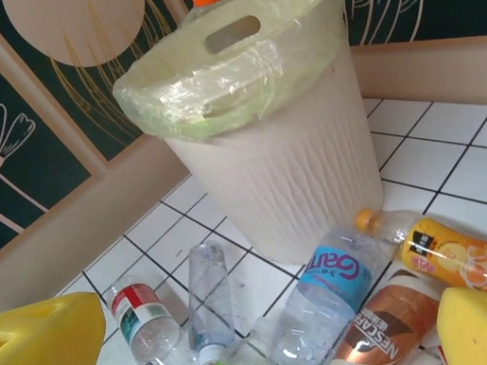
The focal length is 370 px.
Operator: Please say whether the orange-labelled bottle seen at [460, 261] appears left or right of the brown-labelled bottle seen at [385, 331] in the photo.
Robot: right
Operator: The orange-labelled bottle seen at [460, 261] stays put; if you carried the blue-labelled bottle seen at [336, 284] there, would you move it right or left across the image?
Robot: right
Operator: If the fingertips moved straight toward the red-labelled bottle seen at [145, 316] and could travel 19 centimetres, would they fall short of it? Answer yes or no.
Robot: yes
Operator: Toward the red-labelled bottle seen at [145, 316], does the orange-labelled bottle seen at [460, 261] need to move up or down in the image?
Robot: down
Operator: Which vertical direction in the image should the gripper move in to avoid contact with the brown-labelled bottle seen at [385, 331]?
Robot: up
